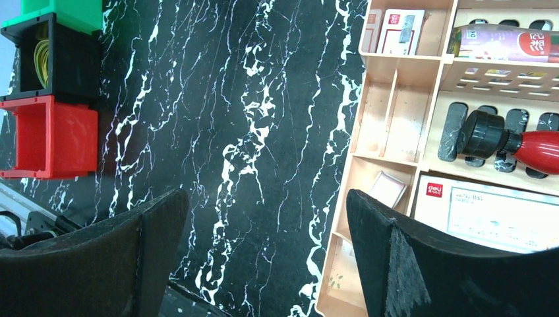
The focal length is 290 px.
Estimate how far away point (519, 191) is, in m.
0.229
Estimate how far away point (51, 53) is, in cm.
40.7
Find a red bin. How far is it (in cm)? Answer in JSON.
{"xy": [55, 125], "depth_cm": 41.7}
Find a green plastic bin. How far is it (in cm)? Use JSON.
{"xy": [78, 12], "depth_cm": 44.3}
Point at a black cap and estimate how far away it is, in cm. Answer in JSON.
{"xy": [484, 135], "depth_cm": 23.3}
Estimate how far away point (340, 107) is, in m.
0.325
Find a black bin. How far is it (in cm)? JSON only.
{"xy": [74, 49], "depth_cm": 44.7}
